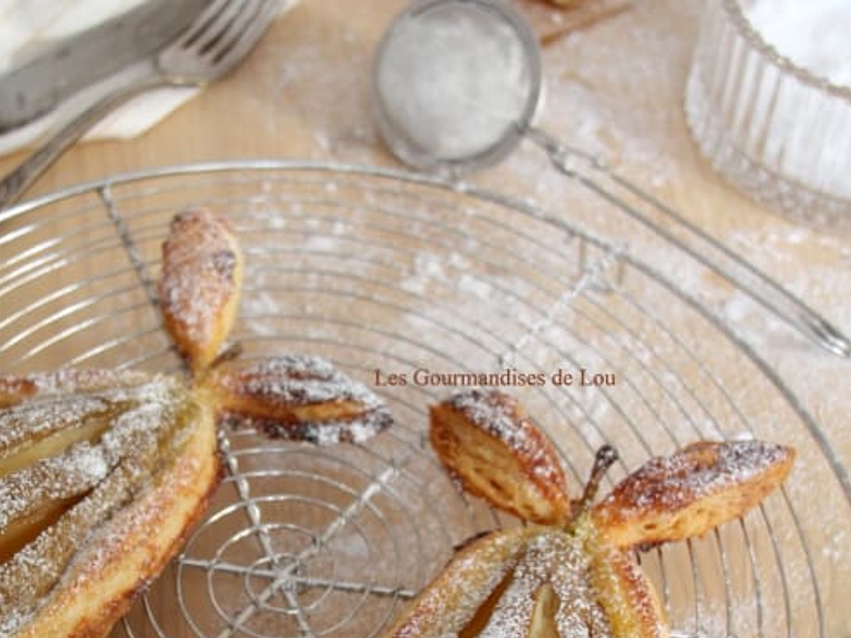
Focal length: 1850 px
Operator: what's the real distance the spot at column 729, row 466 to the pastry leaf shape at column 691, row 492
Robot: 0.5 in
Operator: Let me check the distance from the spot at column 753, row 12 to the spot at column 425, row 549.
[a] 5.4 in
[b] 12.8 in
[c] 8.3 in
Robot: c
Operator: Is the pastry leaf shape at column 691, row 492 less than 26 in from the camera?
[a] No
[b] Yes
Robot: b
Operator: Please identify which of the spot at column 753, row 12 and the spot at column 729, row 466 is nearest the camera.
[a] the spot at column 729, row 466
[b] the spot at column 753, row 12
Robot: a
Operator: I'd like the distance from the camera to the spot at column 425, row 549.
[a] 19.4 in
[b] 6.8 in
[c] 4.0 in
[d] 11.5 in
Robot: a
